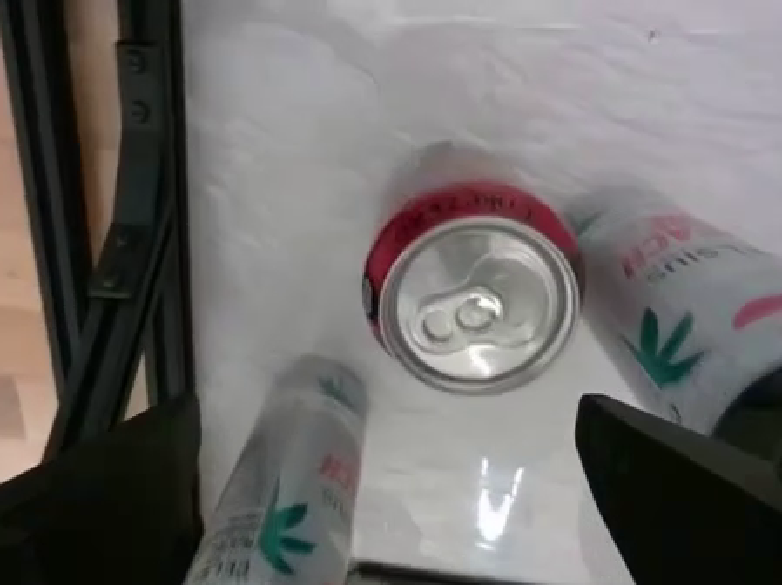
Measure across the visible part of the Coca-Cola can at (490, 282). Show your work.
True span: about 5.8 cm
Edges: (378, 235), (577, 319)
Apparent span = sqrt((577 - 378)^2 + (319 - 235)^2) = 216 px
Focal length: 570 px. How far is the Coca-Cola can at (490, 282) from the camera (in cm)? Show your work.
Depth = focal length * true span / apparent span = 570 * 5.8 / 216 = 15.3 cm
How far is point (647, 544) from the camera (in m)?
0.085
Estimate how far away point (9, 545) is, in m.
0.055
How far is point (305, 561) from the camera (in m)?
0.190
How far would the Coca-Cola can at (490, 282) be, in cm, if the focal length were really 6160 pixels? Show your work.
Depth = focal length * true span / apparent span = 6160 * 5.8 / 216 = 165.4 cm
